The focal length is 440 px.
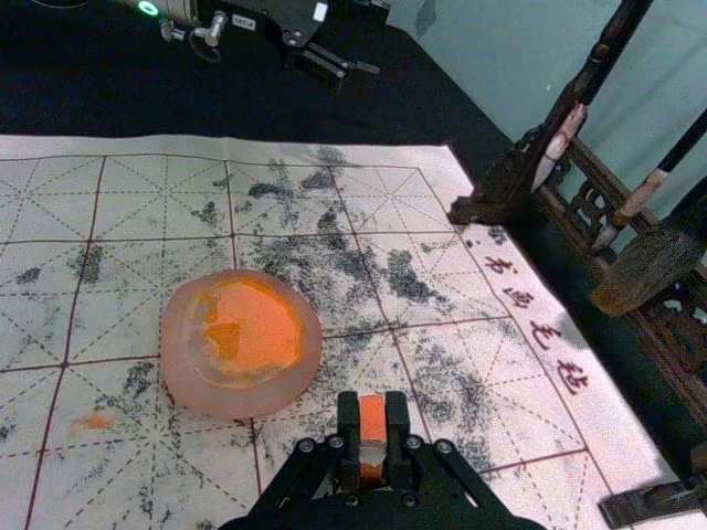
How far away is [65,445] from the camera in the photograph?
0.699ft

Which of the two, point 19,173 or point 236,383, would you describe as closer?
point 236,383

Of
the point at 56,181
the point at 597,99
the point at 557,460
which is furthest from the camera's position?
the point at 597,99

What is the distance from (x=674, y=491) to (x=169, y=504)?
0.25 meters

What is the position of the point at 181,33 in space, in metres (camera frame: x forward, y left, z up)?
(0.374, 0.147, 0.201)

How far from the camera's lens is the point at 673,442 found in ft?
0.92

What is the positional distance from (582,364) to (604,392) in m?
0.02

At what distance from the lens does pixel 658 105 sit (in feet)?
1.25

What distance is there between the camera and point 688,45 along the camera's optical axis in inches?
14.06

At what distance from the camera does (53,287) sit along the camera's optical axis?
0.27m

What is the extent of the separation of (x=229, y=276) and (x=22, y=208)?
0.552 feet

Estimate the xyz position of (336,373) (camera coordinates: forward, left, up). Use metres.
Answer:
(0.271, 0.009, -0.068)

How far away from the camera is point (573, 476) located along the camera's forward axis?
0.825ft

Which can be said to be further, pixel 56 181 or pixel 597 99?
pixel 597 99

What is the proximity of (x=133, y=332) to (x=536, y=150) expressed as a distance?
0.33 m

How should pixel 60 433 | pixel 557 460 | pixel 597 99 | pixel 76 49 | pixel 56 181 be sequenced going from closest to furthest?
1. pixel 60 433
2. pixel 557 460
3. pixel 56 181
4. pixel 597 99
5. pixel 76 49

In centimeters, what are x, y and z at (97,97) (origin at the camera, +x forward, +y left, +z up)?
(43.2, 25.4, 16.8)

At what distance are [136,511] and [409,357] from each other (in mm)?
172

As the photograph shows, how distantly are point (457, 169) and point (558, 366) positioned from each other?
0.24 m

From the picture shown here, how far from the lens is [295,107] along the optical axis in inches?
19.59

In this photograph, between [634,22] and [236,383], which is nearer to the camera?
[236,383]

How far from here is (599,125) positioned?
0.44 meters

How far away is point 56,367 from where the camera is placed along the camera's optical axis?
0.24 metres
